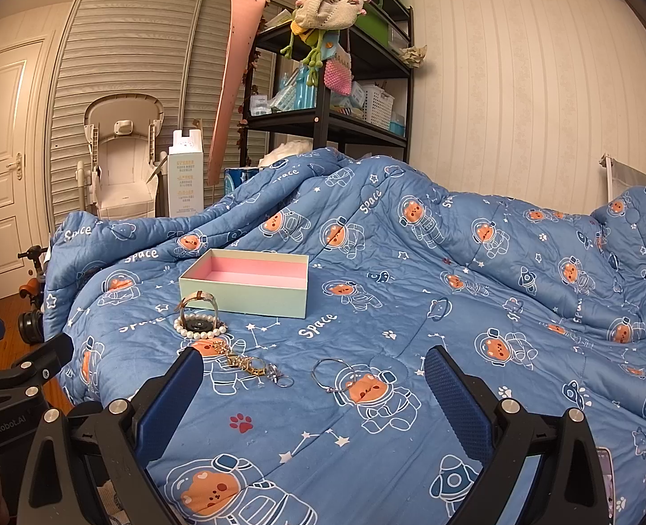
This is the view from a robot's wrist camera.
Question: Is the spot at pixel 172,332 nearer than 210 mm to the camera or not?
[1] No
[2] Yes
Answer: 1

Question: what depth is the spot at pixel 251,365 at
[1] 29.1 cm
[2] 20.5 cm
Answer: 1

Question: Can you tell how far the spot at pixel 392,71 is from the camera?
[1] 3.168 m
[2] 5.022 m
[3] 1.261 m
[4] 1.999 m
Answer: 3

